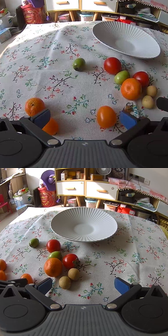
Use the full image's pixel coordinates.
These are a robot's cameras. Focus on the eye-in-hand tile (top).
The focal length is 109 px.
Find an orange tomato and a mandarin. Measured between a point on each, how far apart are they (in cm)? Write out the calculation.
Orange tomato: pixel (106, 116), depth ≈ 15.5 cm
Mandarin: pixel (34, 106), depth ≈ 16.0 cm
Offset in the image plane ≈ 11.4 cm
Depth offset = 16.0 − 15.5 = 0.5 cm
Total distance = √(offset in the image plane² + depth offset²) = √(11.4² + 0.5²) = 11.4 cm
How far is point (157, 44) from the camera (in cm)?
25.9
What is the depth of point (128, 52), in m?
0.262
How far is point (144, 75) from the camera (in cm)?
19.5
